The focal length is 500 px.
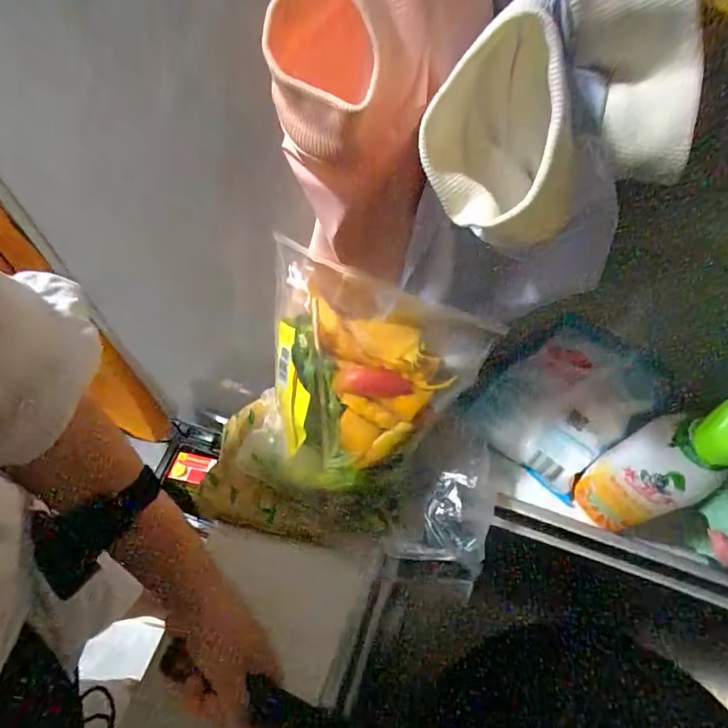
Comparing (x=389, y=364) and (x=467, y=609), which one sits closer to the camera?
(x=389, y=364)

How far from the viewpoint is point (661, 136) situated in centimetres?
23.4

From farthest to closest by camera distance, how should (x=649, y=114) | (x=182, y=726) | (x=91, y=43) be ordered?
1. (x=182, y=726)
2. (x=91, y=43)
3. (x=649, y=114)

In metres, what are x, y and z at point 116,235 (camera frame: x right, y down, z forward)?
(-0.269, -0.139, 0.543)

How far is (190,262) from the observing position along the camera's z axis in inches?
20.97

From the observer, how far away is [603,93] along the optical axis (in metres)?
0.234

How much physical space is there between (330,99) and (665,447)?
13.34 inches

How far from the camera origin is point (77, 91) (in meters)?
0.406

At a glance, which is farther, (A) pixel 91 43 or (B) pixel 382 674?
(B) pixel 382 674

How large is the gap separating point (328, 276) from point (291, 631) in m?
0.333

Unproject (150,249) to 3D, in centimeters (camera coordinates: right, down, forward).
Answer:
(-23.1, -12.4, 54.2)

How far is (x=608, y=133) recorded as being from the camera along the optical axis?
23.1 cm

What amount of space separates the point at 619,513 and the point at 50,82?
2.026 ft

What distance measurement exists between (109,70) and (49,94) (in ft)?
0.320

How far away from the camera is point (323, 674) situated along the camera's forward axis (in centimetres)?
45.8

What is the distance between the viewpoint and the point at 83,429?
366 mm

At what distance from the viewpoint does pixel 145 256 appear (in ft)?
1.827

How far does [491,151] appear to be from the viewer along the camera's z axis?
0.889ft

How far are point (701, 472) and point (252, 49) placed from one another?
0.399m

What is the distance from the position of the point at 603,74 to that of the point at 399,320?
22.4 centimetres

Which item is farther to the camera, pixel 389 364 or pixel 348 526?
pixel 348 526

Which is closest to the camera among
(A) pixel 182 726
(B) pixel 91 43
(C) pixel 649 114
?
(C) pixel 649 114

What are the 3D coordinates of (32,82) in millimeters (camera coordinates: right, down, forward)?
(-279, -237, 421)
